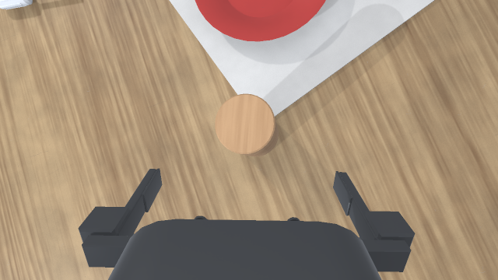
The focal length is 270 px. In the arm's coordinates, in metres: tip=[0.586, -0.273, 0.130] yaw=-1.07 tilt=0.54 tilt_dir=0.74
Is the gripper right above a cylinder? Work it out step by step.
Cylinder: at (247, 125)
Where the gripper would land: (265, 171)
Error right in the picture ≈ -0.008 m
Error up in the picture ≈ 0.039 m
Picture right, in the arm's axes = (cos(yaw), sin(yaw)) = (cos(-1.07), sin(-1.07)) = (0.480, -0.877)
Picture up, in the arm's axes = (-sin(yaw), cos(yaw)) = (0.877, 0.480)
Move = error right × picture right + error up × picture up = -0.008 × (0.480, -0.877) + 0.039 × (0.877, 0.480) = (0.030, 0.026) m
Goal = tip + move = (0.586, -0.273) + (0.030, 0.026) = (0.616, -0.247) m
Length of the move = √(0.030² + 0.026²) = 0.040 m
Lined up (within 0.02 m)? 0.040 ≥ 0.02, so no
